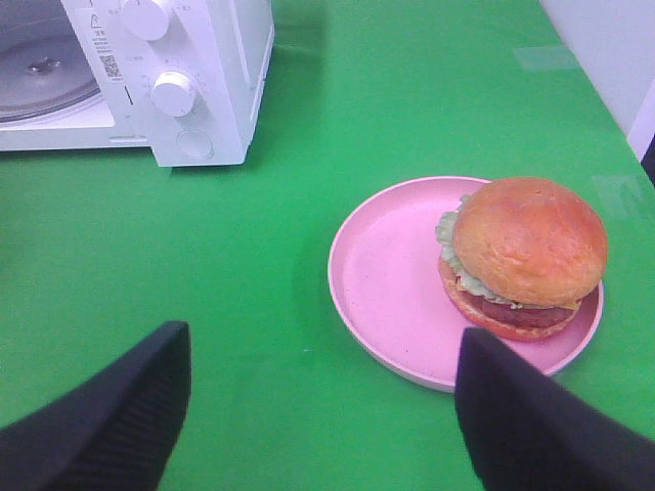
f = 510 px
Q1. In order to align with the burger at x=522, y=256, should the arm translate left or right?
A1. Right

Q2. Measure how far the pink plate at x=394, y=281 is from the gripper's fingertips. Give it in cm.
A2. About 31.6 cm

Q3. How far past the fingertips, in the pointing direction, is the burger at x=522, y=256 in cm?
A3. About 20.2 cm

